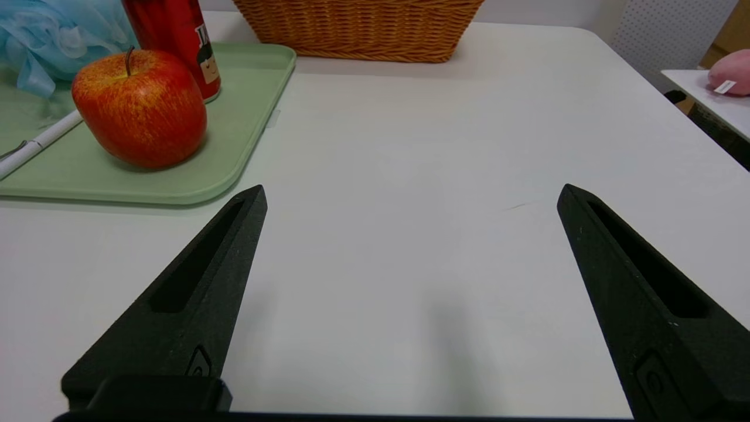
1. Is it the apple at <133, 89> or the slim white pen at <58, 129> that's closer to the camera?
The apple, by the look of it.
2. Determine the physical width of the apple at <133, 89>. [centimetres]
Maybe 7.3 centimetres.
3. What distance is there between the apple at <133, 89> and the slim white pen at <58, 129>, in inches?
Approximately 4.7 inches.
